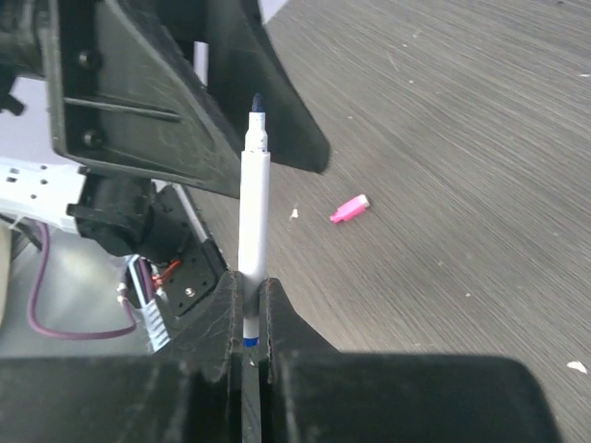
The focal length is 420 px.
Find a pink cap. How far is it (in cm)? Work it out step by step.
Location: (356, 206)
Opposite edges: (331, 220), (367, 199)
Apparent size = sqrt((367 - 331)^2 + (220 - 199)^2) = 42 px
Physical size ≈ 4.1 cm
Distance from the camera = focal length * physical size / apparent size = 420 * 4.1 / 42 = 41.0 cm
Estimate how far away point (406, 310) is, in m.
0.354
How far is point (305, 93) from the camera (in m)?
0.530
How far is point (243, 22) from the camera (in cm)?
18.8
